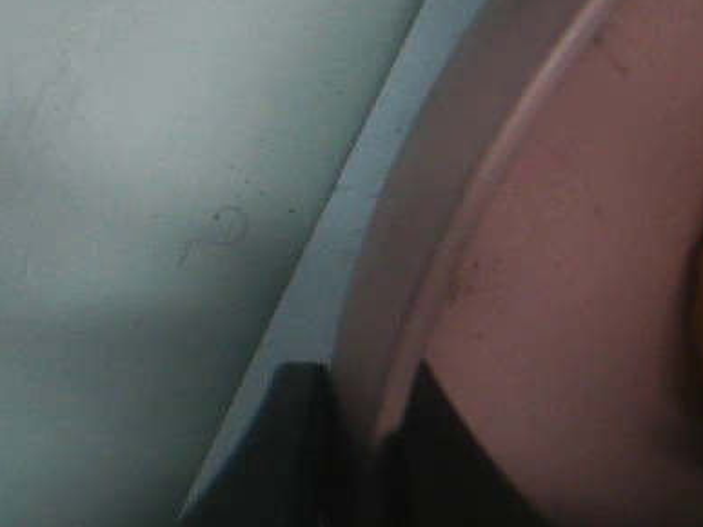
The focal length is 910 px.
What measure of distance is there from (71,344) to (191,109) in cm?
5.4

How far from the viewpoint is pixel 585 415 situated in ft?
0.469

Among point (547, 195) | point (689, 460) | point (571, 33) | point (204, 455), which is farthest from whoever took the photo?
point (204, 455)

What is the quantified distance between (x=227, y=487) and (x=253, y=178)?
115 millimetres

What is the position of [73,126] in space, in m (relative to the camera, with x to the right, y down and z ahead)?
(-0.053, -0.026, 0.172)

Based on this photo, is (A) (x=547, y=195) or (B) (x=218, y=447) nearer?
(A) (x=547, y=195)

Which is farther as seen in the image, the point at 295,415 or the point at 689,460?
the point at 689,460

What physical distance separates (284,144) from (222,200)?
1.8 centimetres

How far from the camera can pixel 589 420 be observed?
5.65 inches

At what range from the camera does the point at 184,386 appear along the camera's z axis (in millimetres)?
203

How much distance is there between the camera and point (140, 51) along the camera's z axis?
0.567ft

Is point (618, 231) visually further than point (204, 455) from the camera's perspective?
No

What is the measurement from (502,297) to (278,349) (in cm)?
6.7

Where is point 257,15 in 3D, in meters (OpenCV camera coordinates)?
(-0.019, -0.051, 0.182)

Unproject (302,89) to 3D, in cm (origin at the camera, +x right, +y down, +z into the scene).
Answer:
(-1.1, -3.7, 19.3)

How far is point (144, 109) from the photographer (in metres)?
0.177

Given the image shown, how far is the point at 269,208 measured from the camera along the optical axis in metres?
0.199

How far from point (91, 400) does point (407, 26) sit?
105 mm

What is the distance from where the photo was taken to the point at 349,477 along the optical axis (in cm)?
10.3

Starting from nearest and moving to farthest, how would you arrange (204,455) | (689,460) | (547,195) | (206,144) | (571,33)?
(571,33) < (547,195) < (689,460) < (206,144) < (204,455)

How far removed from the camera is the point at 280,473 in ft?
0.292

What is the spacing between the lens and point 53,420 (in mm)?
191
